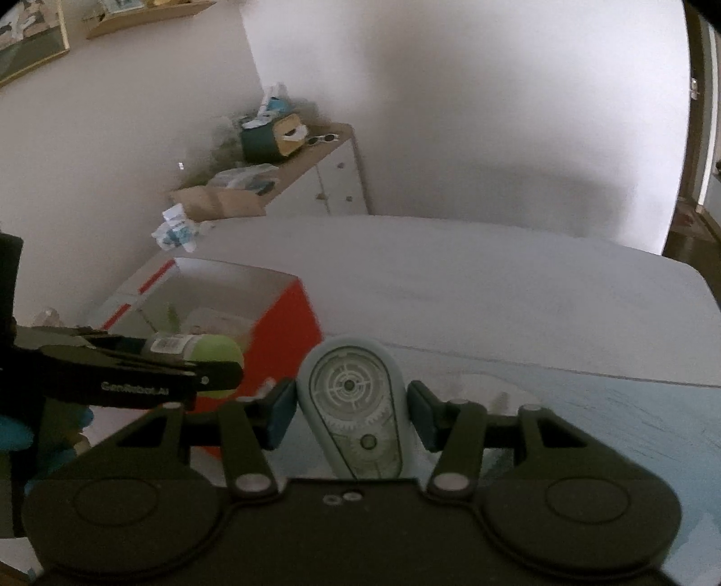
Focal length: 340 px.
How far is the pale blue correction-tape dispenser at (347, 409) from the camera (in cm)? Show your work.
True size ~ 4.1 cm
Opposite edges: (303, 415), (406, 403)
Apparent size = sqrt((406 - 303)**2 + (415 - 403)**2) = 104 px
Distance = focal length * true size / apparent size = 340 * 4.1 / 104 = 13.4 cm
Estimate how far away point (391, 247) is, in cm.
56.6
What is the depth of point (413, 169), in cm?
117.9
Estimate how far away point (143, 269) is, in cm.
75.0
